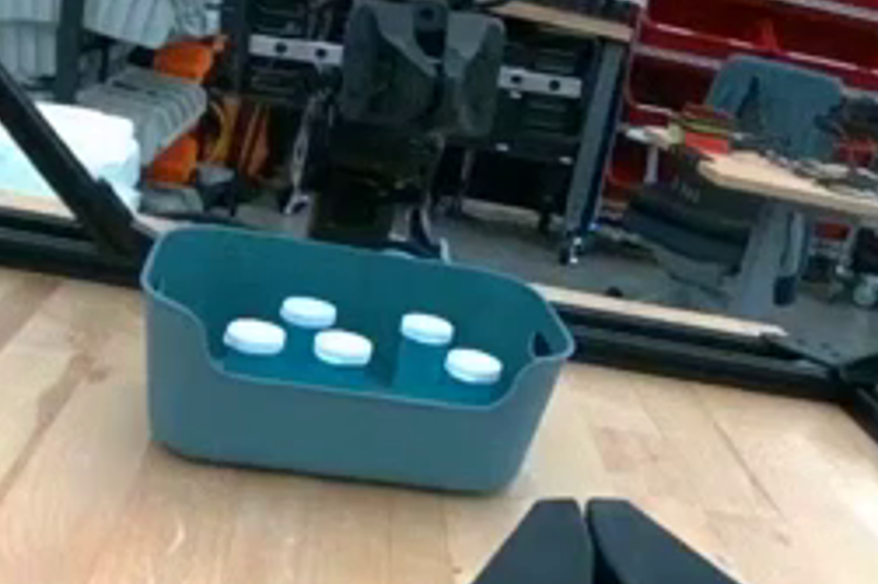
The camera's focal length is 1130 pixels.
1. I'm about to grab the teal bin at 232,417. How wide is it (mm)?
183
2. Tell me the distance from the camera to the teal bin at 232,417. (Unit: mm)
508
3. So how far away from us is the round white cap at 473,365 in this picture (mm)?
538
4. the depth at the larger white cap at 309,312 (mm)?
558
